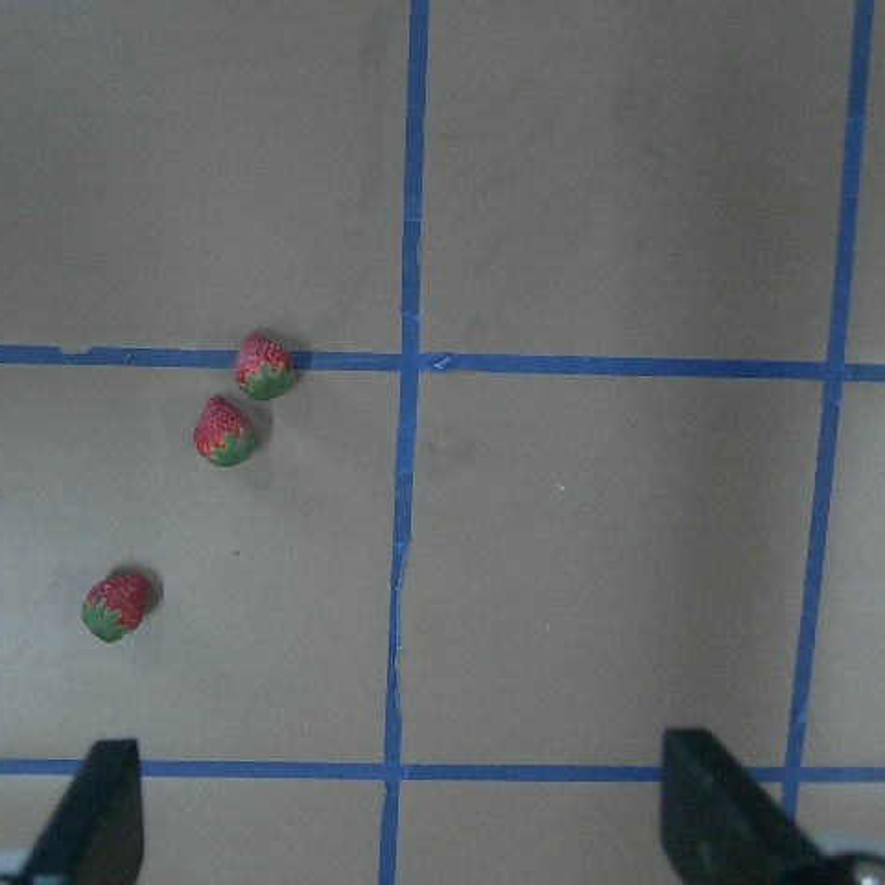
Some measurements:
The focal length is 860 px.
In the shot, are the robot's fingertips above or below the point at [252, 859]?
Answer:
above
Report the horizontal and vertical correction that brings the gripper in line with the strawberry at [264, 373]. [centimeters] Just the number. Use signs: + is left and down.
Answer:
(4.9, -6.5)
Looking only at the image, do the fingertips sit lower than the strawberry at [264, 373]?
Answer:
yes
